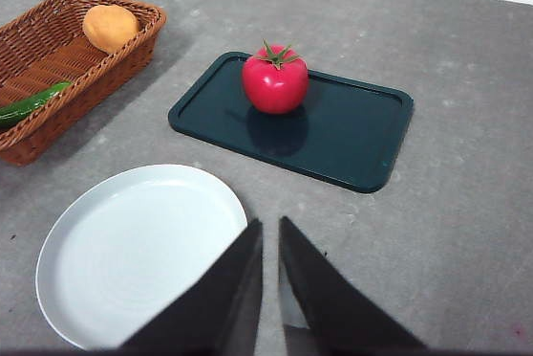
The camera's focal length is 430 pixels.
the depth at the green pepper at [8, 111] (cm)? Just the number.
49.0
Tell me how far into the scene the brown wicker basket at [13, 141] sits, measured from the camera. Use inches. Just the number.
16.8
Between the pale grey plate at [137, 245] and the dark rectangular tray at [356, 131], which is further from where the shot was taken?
dark rectangular tray
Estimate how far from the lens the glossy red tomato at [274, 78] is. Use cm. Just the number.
47.2
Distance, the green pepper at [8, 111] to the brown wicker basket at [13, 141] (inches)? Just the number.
3.3
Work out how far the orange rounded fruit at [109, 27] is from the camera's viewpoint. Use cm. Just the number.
56.0
